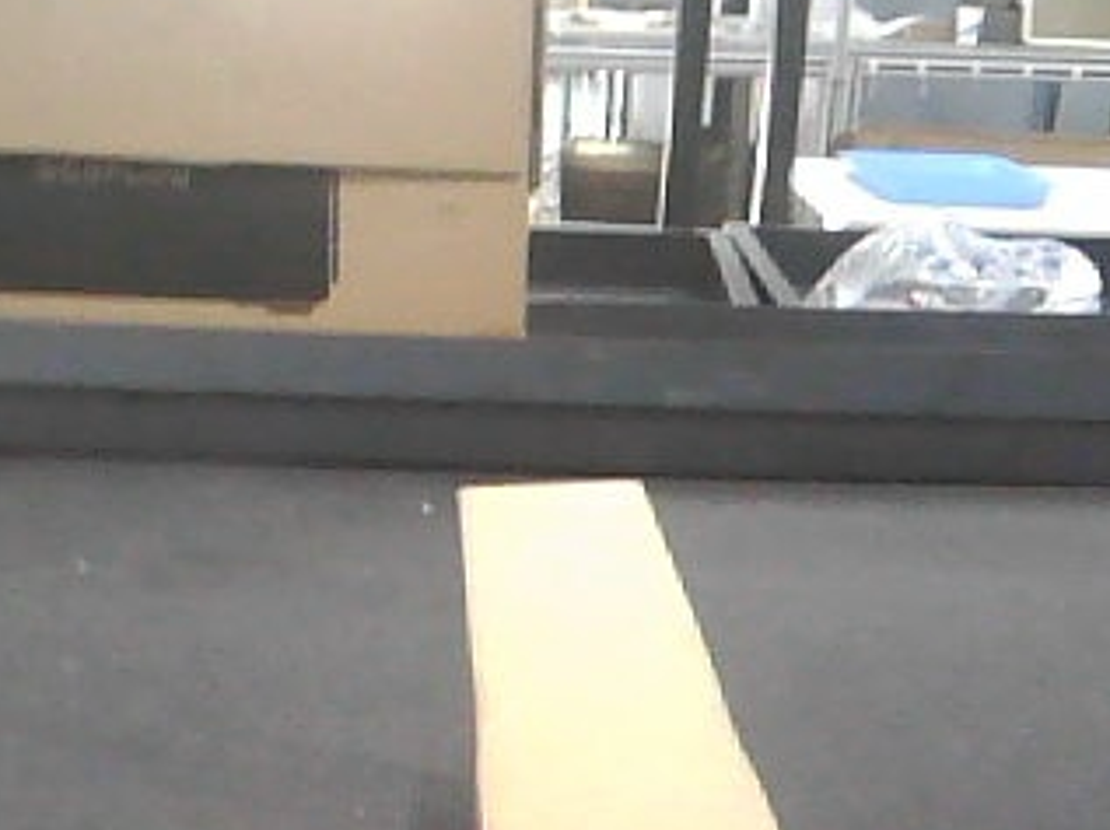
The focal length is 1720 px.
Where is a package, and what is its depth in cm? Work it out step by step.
Location: (611, 709)
Edges: (476, 778), (752, 765)
Apparent size = √((752 - 476)² + (778 - 765)²) = 276 px
Actual size ≈ 5.5 cm
Depth = focal length · actual size / apparent size = 1720 · 5.5 / 276 = 34.3 cm
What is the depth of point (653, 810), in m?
0.326
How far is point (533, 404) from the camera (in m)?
0.996
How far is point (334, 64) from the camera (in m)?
0.949
